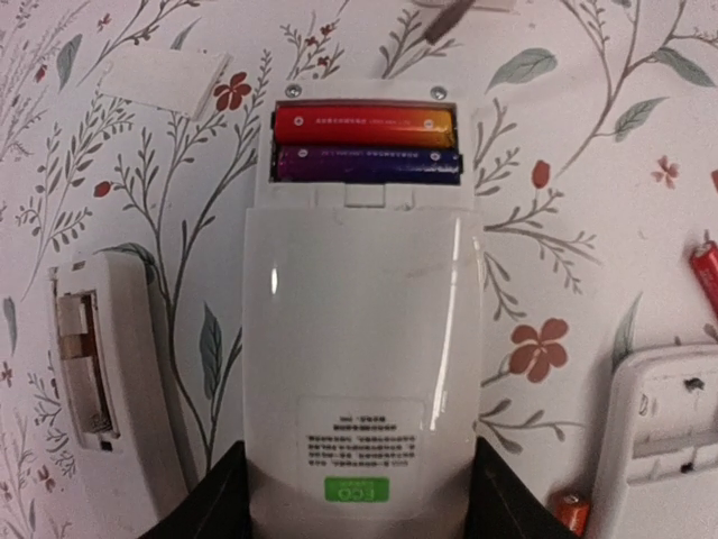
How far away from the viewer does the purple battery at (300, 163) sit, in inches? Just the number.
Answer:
3.4
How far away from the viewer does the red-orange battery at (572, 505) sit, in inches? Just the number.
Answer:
3.2
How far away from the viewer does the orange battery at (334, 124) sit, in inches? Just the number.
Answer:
3.4
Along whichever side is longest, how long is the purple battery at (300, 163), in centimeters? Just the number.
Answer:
4.3
